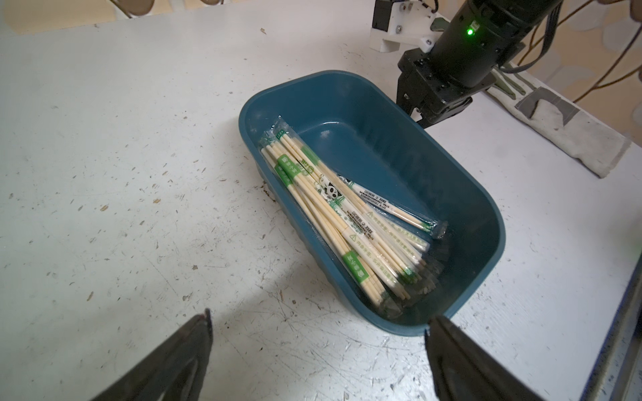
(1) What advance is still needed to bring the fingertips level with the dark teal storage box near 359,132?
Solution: 0.256 metres.
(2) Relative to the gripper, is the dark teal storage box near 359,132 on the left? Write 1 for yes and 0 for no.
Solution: 0
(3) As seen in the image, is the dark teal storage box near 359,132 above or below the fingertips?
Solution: Above.
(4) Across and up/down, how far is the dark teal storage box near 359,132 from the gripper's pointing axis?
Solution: Right by 0.055 metres and up by 0.023 metres.
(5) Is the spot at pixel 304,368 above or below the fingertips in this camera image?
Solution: Below.
